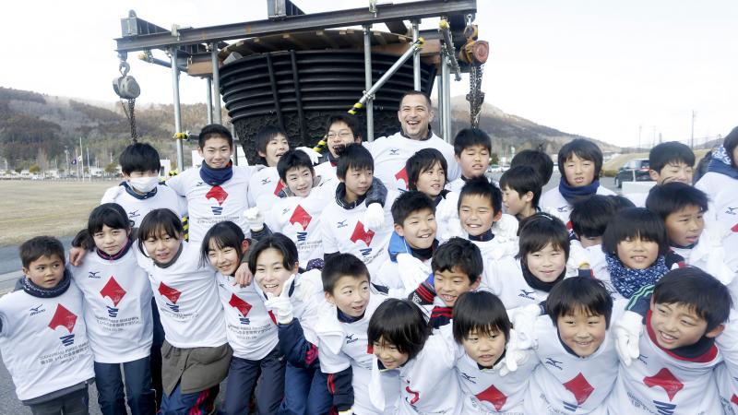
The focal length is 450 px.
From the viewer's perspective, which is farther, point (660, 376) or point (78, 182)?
point (78, 182)

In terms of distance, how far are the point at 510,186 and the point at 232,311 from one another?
2216 millimetres

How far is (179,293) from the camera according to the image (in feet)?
10.5

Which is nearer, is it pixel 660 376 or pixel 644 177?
pixel 660 376

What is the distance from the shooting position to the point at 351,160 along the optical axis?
331cm

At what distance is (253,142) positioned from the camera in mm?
6121

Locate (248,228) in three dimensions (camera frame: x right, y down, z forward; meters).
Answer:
(-1.10, 0.19, 4.11)

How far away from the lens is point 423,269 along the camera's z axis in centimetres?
268

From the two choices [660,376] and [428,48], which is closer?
[660,376]

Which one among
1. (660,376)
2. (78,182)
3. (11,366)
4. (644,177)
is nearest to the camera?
(660,376)

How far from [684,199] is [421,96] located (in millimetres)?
2031

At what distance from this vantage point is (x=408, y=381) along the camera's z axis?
2408 mm

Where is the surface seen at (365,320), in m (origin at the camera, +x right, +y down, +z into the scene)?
(-0.02, 0.67, 2.67)

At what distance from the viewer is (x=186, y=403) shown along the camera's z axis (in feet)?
10.5

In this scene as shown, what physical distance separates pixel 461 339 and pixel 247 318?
1.69 m

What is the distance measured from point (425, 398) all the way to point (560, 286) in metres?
0.92

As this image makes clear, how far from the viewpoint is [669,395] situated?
213 centimetres

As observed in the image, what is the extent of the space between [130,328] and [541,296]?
283 cm

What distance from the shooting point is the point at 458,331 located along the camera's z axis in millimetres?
2248

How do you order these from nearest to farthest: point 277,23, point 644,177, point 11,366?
1. point 11,366
2. point 277,23
3. point 644,177

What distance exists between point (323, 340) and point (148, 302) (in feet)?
4.95

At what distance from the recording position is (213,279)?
333cm

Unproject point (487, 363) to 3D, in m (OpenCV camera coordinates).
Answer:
(0.59, 0.78, 2.24)
